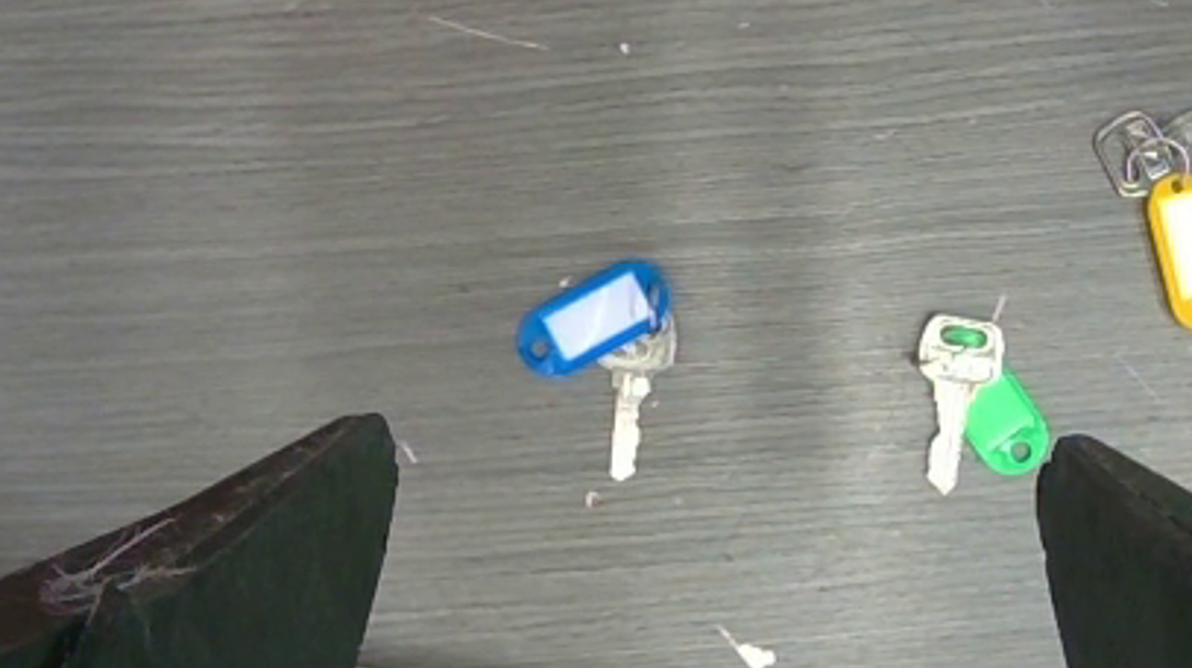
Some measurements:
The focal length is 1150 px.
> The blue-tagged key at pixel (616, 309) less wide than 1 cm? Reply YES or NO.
NO
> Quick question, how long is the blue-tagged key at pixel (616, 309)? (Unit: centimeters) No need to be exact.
Somewhere around 5 cm.
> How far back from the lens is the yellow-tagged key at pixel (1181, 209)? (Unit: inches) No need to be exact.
That's 14 in.
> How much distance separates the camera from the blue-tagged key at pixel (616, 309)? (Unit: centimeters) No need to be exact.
Maybe 34 cm.
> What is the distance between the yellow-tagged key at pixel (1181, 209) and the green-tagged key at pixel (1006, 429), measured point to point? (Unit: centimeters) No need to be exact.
About 8 cm, straight-line.
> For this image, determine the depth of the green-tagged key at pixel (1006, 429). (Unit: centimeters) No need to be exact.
The camera is 35 cm from the green-tagged key at pixel (1006, 429).
